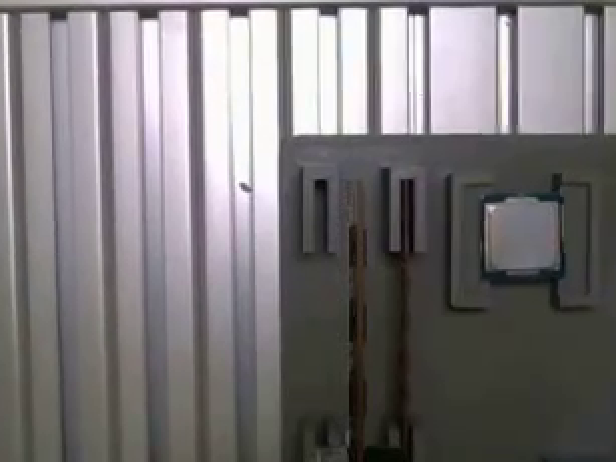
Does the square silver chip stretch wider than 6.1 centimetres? no
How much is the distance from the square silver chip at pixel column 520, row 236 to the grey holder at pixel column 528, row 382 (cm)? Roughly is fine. 7 centimetres
